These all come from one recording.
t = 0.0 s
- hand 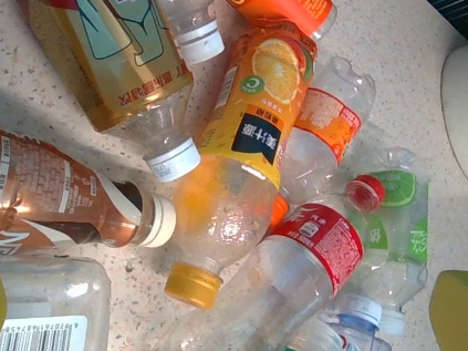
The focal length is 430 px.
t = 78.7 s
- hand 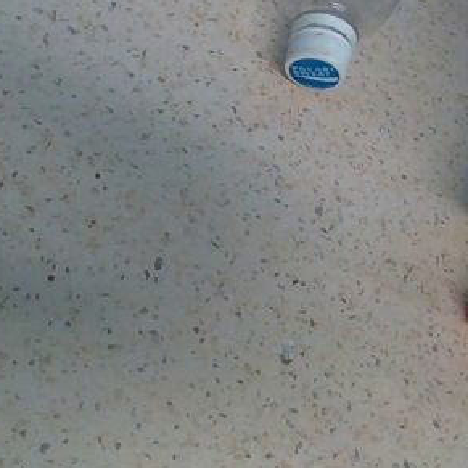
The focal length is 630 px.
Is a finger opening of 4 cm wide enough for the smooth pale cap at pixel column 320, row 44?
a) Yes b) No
a

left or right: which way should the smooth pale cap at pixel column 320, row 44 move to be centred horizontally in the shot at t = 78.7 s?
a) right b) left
b

